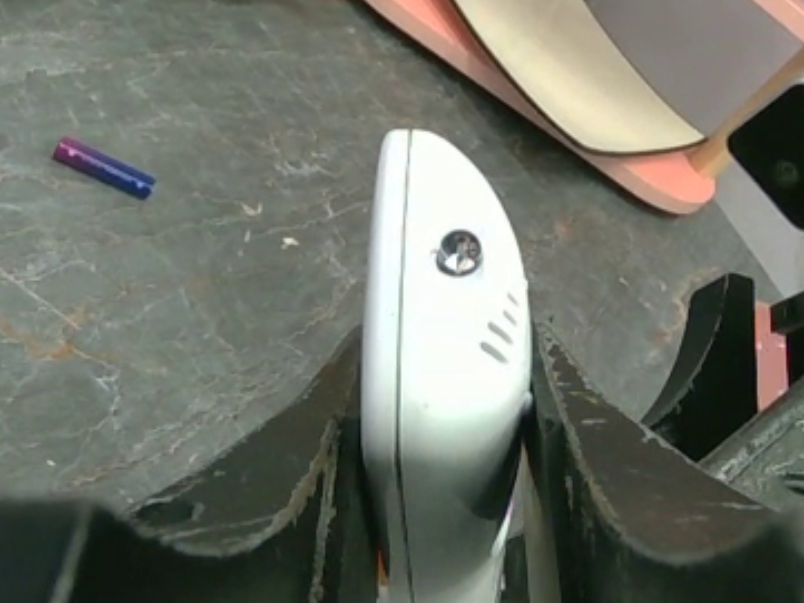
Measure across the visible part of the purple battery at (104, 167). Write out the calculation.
Real size ≈ 4.4 cm
Edge pixels: (56, 145), (153, 190)
Apparent size = √((153 − 56)² + (190 − 145)²) = 107 px
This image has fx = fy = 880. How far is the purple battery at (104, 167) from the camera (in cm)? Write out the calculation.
Distance from the camera = focal length × real size ÷ apparent size = 880 × 4.4 ÷ 107 = 36.2 cm
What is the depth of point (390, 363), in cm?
9.7
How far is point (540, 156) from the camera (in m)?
0.655
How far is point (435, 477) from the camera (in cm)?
10.2
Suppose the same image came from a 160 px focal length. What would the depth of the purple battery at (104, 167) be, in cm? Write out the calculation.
Distance from the camera = focal length × real size ÷ apparent size = 160 × 4.4 ÷ 107 = 6.6 cm
